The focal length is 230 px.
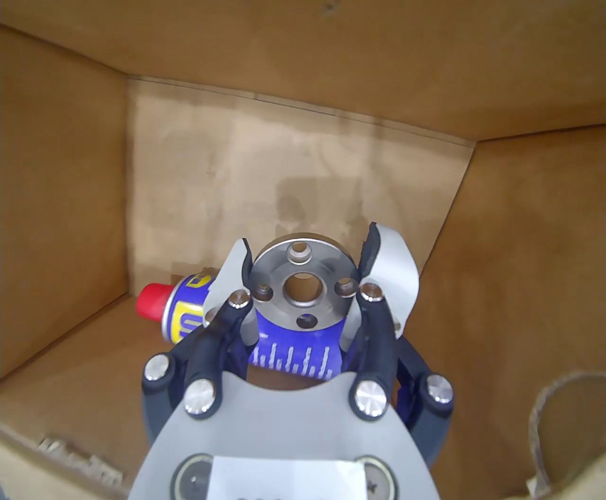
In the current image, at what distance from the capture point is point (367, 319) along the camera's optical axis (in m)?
0.07

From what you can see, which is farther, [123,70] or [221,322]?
[123,70]

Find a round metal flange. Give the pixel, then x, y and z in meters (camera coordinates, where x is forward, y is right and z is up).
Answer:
(324, 270), at (0.108, 0.014, -0.013)

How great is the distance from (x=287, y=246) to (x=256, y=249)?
0.371 ft

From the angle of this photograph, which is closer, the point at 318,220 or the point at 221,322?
the point at 221,322

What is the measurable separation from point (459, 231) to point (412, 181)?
0.175 ft

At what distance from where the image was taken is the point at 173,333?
0.17 meters

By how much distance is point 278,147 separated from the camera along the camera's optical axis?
18.5cm

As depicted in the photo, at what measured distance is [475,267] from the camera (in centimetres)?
15.0

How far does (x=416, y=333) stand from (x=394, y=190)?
0.12 metres

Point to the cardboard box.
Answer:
[284,71]

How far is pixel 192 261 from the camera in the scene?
0.23 m

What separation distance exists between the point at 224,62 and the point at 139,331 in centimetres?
22.8

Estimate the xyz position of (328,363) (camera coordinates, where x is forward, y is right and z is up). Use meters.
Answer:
(0.165, 0.024, -0.090)

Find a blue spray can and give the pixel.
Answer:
[189, 308]

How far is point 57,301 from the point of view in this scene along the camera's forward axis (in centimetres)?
16.7

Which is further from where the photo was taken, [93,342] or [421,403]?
[93,342]

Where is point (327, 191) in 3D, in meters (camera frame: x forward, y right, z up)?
(0.190, 0.027, 0.042)

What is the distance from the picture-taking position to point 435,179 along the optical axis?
17.4 cm

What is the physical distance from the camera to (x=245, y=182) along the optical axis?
19.7cm
